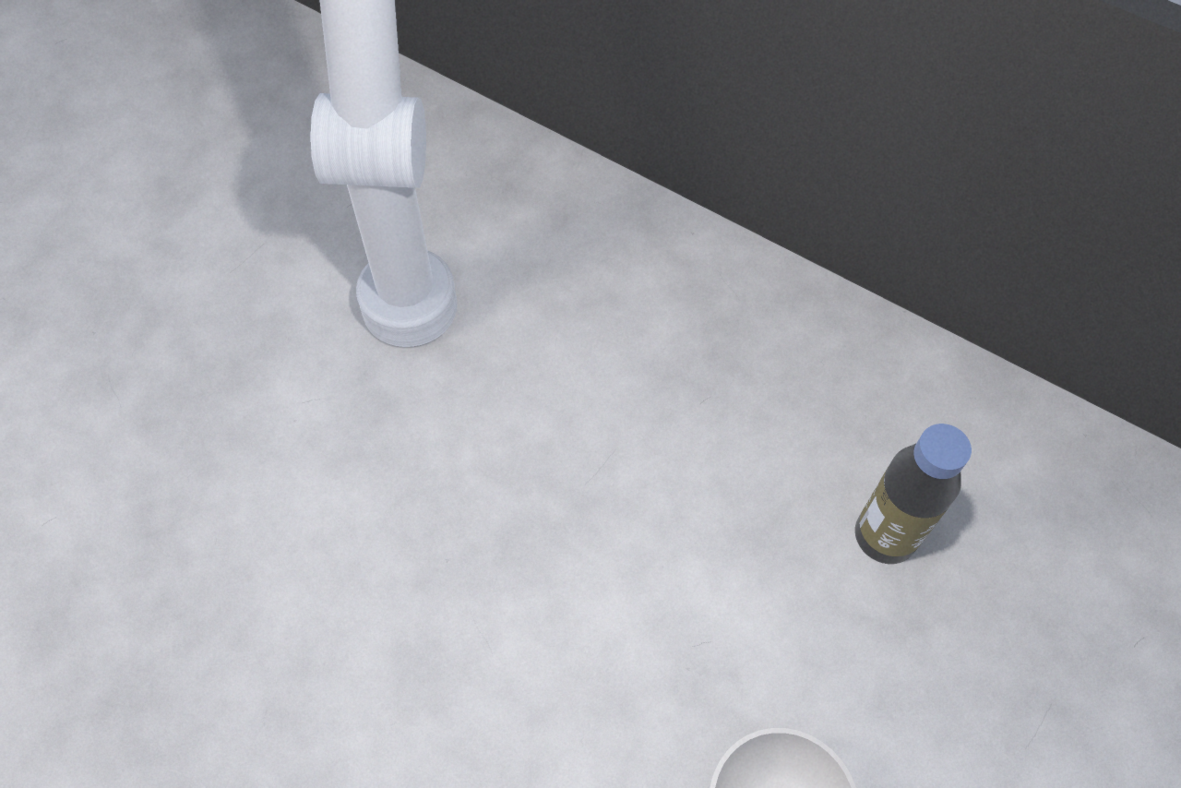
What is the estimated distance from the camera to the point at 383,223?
718mm

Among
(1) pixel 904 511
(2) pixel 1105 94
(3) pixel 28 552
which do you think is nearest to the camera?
(2) pixel 1105 94

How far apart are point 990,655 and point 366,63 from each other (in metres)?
0.541

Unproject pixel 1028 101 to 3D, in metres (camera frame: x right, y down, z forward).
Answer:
(0.258, -0.172, 0.645)

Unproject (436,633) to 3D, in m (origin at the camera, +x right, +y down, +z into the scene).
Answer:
(-0.101, 0.158, 0.723)

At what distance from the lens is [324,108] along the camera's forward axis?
25.85 inches

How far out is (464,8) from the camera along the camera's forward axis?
877mm

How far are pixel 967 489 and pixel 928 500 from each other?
133mm

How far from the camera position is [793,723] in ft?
2.289

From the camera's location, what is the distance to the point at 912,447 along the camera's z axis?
2.189 ft

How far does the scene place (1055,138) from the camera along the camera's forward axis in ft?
2.147

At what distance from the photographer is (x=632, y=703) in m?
0.703

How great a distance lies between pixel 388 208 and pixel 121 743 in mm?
376

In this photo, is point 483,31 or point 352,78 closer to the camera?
point 352,78

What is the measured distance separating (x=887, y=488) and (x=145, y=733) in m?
0.490

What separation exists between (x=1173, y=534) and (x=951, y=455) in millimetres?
241

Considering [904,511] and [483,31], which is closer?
[904,511]

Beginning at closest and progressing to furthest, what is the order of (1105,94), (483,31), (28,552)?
(1105,94), (28,552), (483,31)

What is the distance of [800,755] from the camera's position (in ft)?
2.214

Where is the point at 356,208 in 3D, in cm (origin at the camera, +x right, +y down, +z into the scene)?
(-15.3, -12.1, 71.6)

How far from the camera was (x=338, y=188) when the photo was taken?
90.2cm

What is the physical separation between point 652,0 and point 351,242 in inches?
11.95
